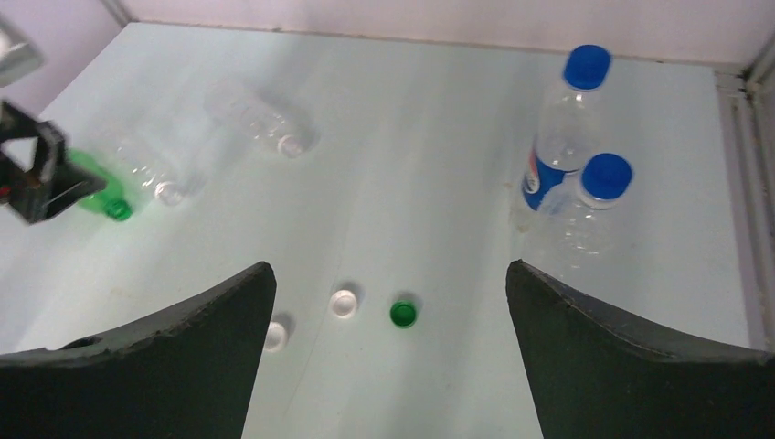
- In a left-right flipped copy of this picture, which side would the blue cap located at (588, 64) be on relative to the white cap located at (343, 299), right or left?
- Left
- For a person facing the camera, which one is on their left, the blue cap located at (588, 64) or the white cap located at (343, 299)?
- The blue cap
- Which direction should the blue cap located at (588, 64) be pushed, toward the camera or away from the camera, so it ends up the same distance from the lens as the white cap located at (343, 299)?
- Away from the camera
